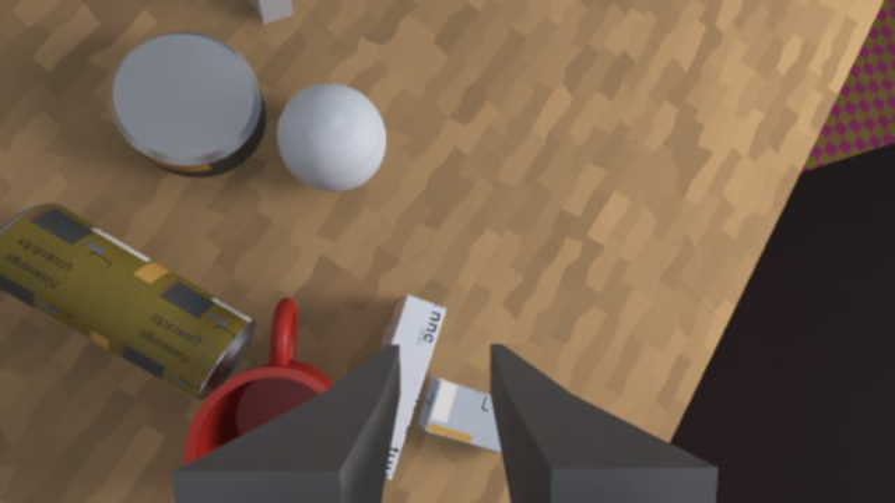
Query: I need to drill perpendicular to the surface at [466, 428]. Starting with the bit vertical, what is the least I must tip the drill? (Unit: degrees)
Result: 0°.
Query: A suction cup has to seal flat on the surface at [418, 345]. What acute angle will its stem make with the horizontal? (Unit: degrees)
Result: 90°.
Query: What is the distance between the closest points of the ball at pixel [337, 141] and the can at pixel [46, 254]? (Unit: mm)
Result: 85 mm.
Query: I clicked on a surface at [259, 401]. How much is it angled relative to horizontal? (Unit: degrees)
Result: 0°.
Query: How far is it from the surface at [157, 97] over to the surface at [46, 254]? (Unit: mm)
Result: 106 mm.
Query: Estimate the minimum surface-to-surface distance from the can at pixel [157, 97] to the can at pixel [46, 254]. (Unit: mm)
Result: 49 mm.
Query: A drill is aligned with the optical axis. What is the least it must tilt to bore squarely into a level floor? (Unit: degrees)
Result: 15°.
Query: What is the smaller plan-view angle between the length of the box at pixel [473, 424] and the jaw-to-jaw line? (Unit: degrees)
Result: 18°.
